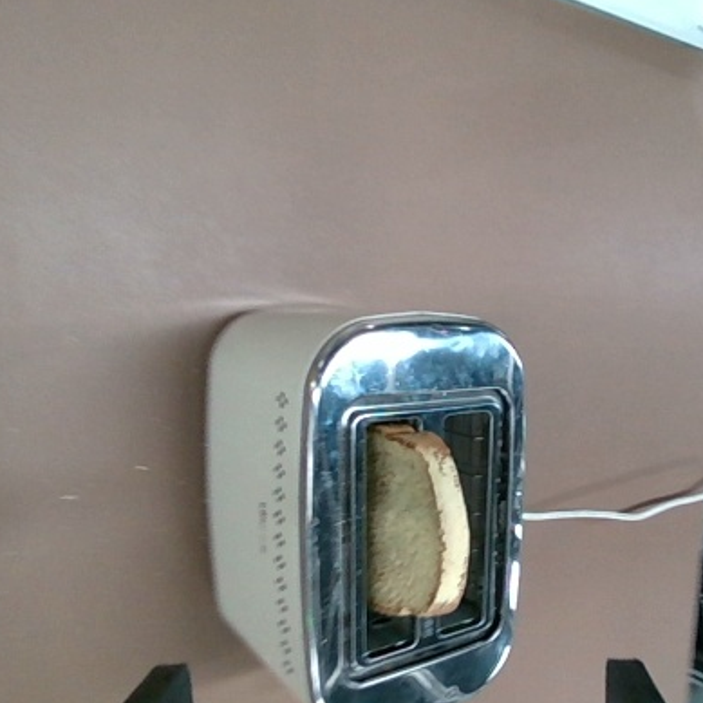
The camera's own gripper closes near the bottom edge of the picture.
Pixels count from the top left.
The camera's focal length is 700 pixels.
Question: quick one: wrist camera frame, up or down for the fingers to point at the toaster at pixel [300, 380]
Answer: Up, in its own frame.

Question: What's the distance between the gripper's fingertips and the bread?
Answer: The gap is 211 millimeters.

Question: Which way, and how far, should the hand shift sideways to be centered on the toaster?
Answer: Close to 63 millimeters left.

Question: How much reach is still needed along the approach axis to get level with the toaster?
Answer: Approximately 205 millimeters.

